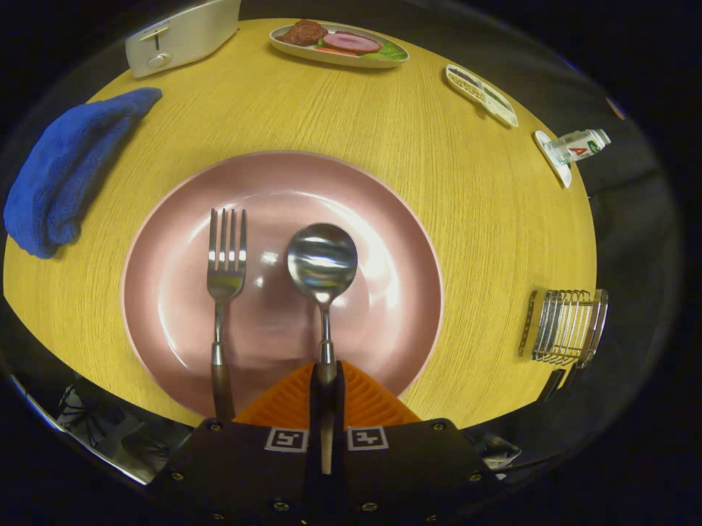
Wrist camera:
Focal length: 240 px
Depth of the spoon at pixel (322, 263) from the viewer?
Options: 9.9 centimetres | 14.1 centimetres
14.1 centimetres
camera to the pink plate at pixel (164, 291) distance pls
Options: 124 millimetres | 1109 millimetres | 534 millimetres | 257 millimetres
124 millimetres
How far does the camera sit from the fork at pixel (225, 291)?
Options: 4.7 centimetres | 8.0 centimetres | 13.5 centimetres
13.5 centimetres
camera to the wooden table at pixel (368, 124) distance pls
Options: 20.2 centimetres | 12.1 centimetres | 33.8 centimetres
20.2 centimetres
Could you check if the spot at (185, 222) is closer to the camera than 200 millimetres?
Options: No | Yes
Yes
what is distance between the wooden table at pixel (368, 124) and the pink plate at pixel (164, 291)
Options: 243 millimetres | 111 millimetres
243 millimetres
